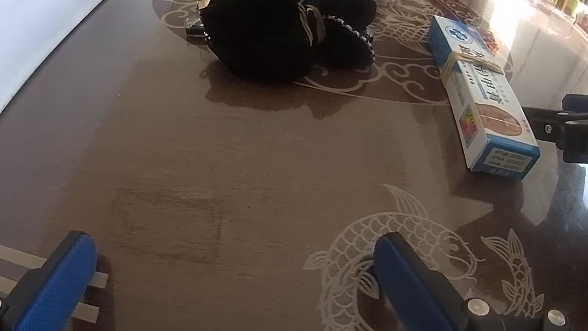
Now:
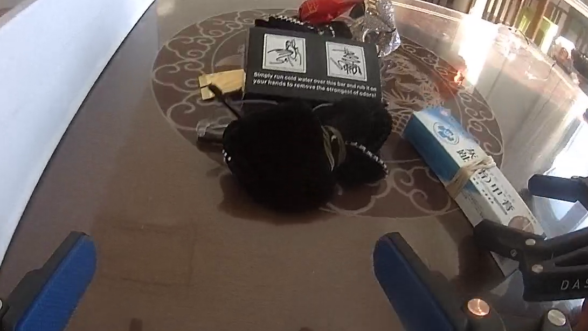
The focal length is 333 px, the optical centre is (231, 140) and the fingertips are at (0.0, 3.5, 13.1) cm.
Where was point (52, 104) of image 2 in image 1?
[55, 6]
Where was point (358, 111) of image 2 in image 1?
out of view
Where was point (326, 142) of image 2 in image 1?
[302, 14]
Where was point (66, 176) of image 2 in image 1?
[64, 65]
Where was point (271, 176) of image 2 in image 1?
[247, 44]
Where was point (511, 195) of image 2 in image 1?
[507, 98]
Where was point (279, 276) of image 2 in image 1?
[252, 137]
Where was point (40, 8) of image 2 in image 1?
out of view
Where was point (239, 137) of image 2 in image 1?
[216, 12]
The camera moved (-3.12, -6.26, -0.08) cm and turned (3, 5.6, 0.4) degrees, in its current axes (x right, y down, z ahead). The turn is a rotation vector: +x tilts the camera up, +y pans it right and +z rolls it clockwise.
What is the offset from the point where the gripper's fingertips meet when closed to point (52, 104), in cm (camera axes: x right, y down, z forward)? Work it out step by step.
Same point in image 1: (55, 6)
Lens distortion: too large to triangulate
Depth: about 20.0 cm
Right of the camera: about -12.1 cm
Down from the camera: about -2.4 cm
From the fingertips = (right, down, depth) - fingertips = (-12.1, -2.4, 20.0) - (0.0, 3.5, 13.1) = (-12.1, -5.9, 6.9) cm
Between the fingers? no
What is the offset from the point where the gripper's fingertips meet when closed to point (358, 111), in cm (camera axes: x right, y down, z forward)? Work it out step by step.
Same point in image 1: out of view, so can't triangulate
Depth: about 19.2 cm
Right of the camera: about 7.7 cm
Down from the camera: about -1.8 cm
From the fingertips = (right, down, depth) - fingertips = (7.7, -1.8, 19.2) - (0.0, 3.5, 13.1) = (7.7, -5.3, 6.1) cm
Between the fingers? no
